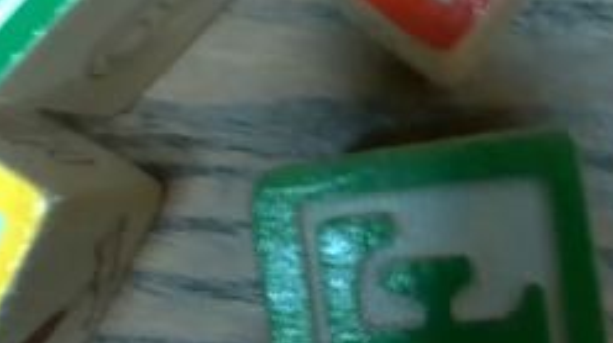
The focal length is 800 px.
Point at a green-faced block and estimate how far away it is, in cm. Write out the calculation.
Pixel: (423, 240)
Opposite edges: (272, 335), (595, 288)
Apparent span = sqrt((595 - 272)**2 + (335 - 288)**2) = 326 px
Physical span ~ 2.9 cm
Depth = focal length * physical span / apparent span = 800 * 2.9 / 326 = 7.1 cm
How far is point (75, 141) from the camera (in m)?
0.094
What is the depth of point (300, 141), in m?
0.101
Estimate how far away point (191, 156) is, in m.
0.102
